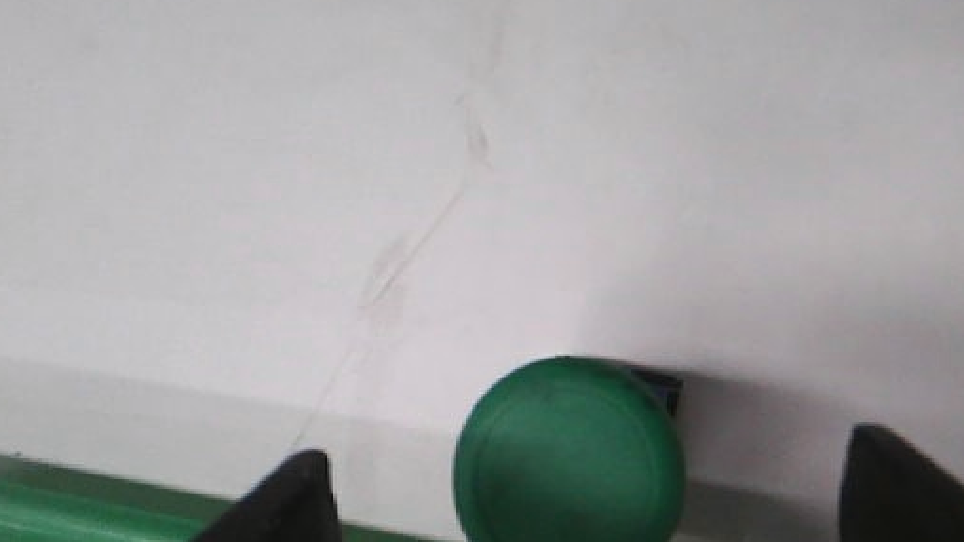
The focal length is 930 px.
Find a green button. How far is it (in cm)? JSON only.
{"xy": [567, 457], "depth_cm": 15.6}
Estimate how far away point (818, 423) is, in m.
0.225
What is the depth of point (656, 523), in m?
0.152
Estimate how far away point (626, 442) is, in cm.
15.5
